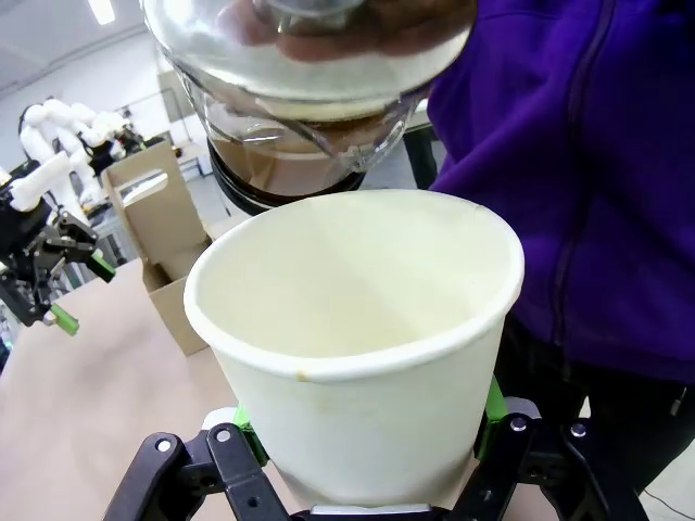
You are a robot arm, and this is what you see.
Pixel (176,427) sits 332 mm from the camera.
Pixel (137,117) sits 5076 mm from the camera.
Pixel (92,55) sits 4412 mm from the camera.
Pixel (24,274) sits 320 mm from the camera.
